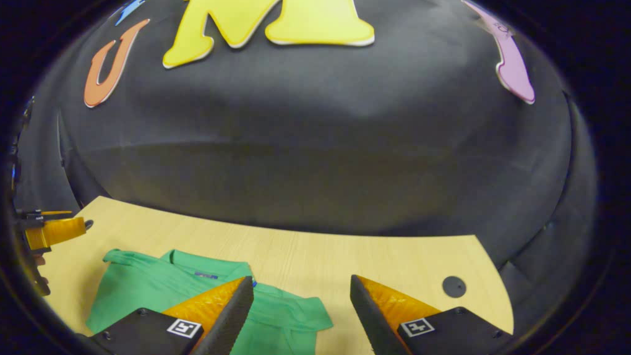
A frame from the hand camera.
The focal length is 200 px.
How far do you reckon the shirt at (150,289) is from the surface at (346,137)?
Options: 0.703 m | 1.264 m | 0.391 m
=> 0.391 m
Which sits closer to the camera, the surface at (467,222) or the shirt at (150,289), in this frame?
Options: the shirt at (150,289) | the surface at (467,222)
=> the shirt at (150,289)
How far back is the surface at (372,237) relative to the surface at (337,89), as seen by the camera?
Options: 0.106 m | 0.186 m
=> 0.106 m
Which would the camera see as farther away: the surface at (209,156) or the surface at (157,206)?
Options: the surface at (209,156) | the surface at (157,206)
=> the surface at (157,206)
